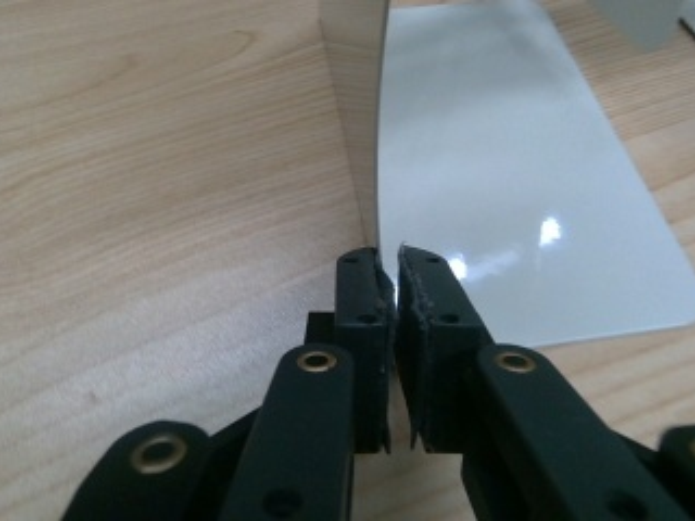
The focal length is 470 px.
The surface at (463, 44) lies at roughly 17.2 cm from the camera.
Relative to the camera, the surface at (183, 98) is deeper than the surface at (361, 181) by 3.0 cm.
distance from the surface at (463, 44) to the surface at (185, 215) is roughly 11.7 cm
